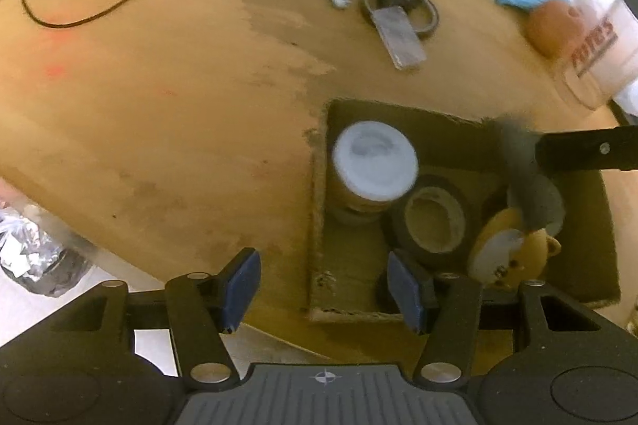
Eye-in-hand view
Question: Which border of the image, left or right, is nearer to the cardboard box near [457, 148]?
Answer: Right.

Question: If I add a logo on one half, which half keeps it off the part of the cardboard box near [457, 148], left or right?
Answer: Left.

